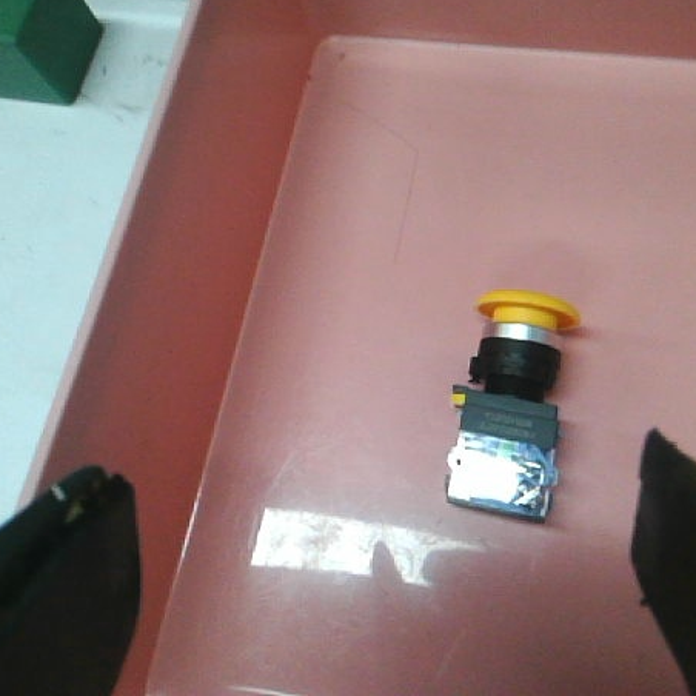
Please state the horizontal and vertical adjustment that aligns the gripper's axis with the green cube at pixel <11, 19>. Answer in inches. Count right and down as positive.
[-6.1, -2.8]
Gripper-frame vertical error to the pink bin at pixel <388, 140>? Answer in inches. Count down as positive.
-0.9
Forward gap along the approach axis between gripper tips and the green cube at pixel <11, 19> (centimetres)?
25.1
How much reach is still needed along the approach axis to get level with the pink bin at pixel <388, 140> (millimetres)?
242
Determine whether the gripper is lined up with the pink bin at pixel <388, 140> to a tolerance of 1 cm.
no
